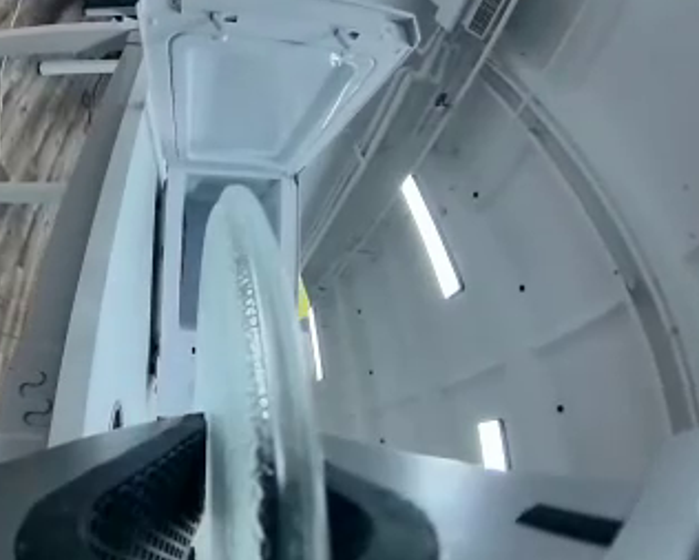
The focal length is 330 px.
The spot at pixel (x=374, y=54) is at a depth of 0.9 feet.
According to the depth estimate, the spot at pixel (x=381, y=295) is 16.5 feet from the camera.
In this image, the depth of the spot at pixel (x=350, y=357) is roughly 18.9 feet.
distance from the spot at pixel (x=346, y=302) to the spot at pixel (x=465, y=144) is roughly 10.6 feet
